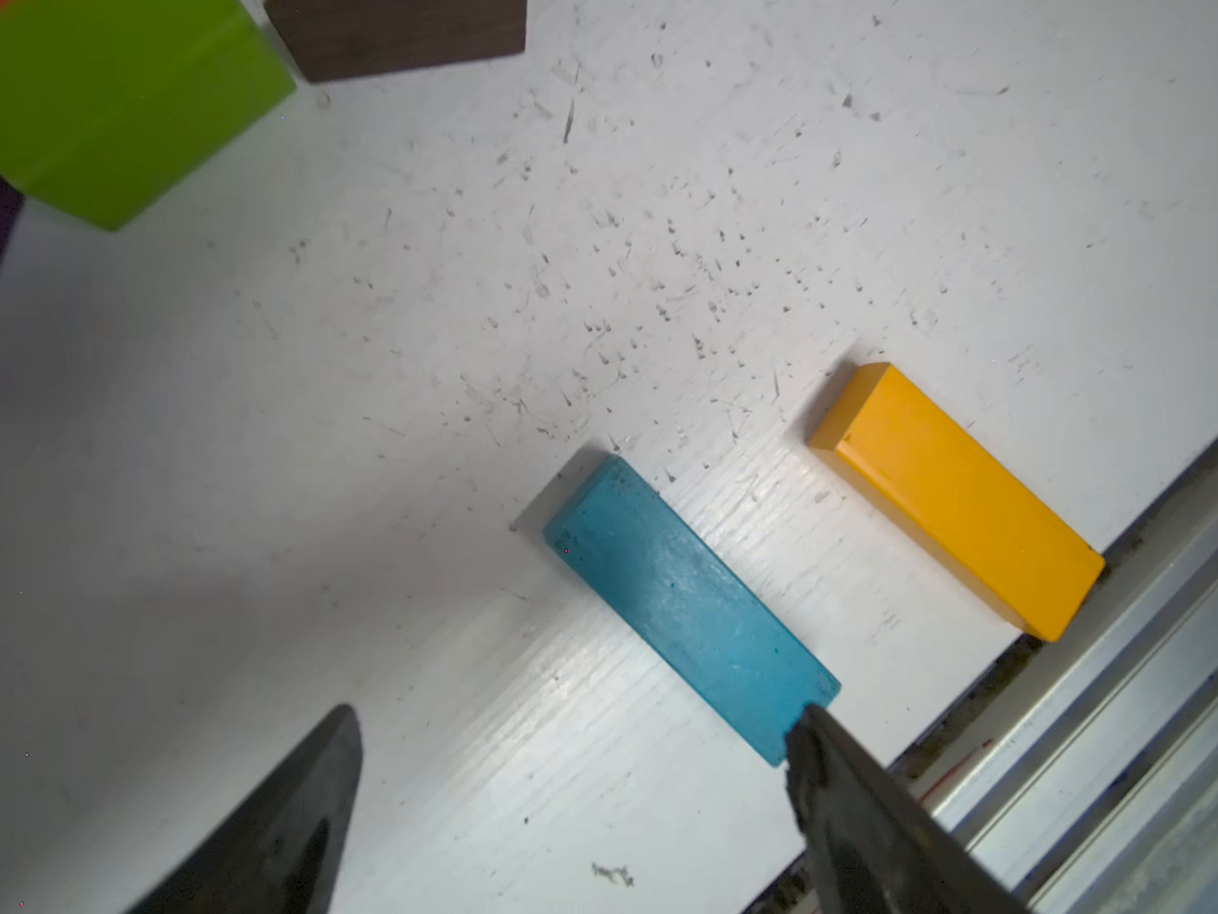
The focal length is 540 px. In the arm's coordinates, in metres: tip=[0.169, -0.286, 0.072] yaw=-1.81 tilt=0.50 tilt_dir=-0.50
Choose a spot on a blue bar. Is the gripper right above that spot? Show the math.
Blue bar: at (620, 537)
Going straight down, the gripper lands at: (543, 612)
Gap right in the picture ≈ 0.019 m
Gap up in the picture ≈ 0.022 m
Picture right, in the arm's axes = (cos(yaw), sin(yaw)) = (cos(-1.81), sin(-1.81)) = (-0.237, -0.972)
Picture up, in the arm's axes = (-sin(yaw), cos(yaw)) = (0.972, -0.237)
Move = gap right × picture right + gap up × picture up = 0.019 × (-0.237, -0.972) + 0.022 × (0.972, -0.237) = (0.017, -0.024) m
Goal = tip + move = (0.169, -0.286) + (0.017, -0.024) = (0.186, -0.310) m
Length of the move = √(0.017² + (-0.024)²) = 0.029 m
Lined up (within 0.02 m)? 0.029 ≥ 0.02, so no
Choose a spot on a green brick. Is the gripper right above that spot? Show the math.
Green brick: at (121, 68)
Going straight down, the gripper lands at: (543, 612)
Gap right in the picture ≈ -0.092 m
Gap up in the picture ≈ 0.122 m
Picture right, in the arm's axes = (cos(yaw), sin(yaw)) = (cos(-1.81), sin(-1.81)) = (-0.237, -0.972)
Picture up, in the arm's axes = (-sin(yaw), cos(yaw)) = (0.972, -0.237)
Move = gap right × picture right + gap up × picture up = -0.092 × (-0.237, -0.972) + 0.122 × (0.972, -0.237) = (0.140, 0.061) m
Goal = tip + move = (0.169, -0.286) + (0.140, 0.061) = (0.309, -0.225) m
Length of the move = √(0.140² + 0.061²) = 0.153 m
Lined up (within 0.02 m)? 0.153 ≥ 0.02, so no
